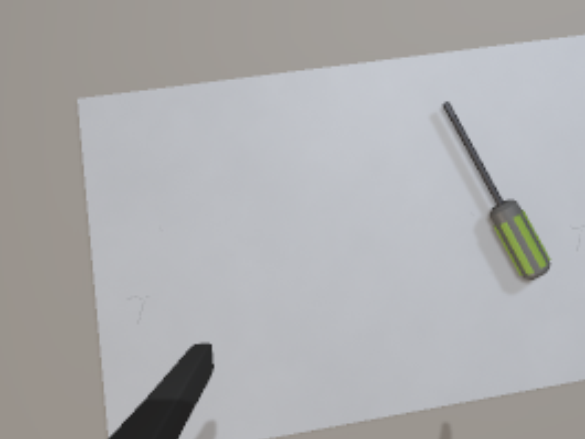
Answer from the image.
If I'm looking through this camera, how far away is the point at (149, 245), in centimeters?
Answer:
Depth: 46.7 cm.
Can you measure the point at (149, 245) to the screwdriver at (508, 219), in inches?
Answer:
Approximately 8.9 in.
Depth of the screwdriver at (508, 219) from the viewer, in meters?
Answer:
The screwdriver at (508, 219) sits about 0.423 m away.
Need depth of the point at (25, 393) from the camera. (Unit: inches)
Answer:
I'd estimate 18.9 in.
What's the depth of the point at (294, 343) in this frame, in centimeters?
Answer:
Depth: 46.1 cm.
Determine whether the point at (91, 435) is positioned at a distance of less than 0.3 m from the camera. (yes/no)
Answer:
No.
